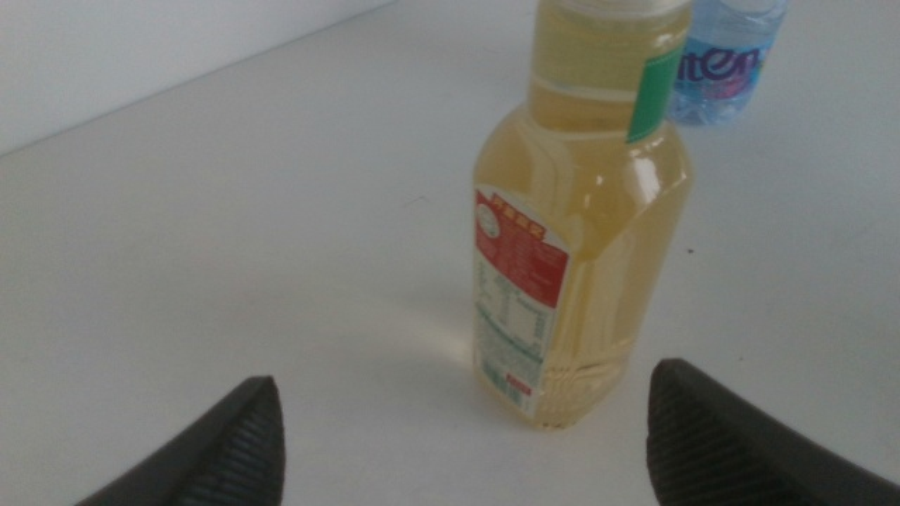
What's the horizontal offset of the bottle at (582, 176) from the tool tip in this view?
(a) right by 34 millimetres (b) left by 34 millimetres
a
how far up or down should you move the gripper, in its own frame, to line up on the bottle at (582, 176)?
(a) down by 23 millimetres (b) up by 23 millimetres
b
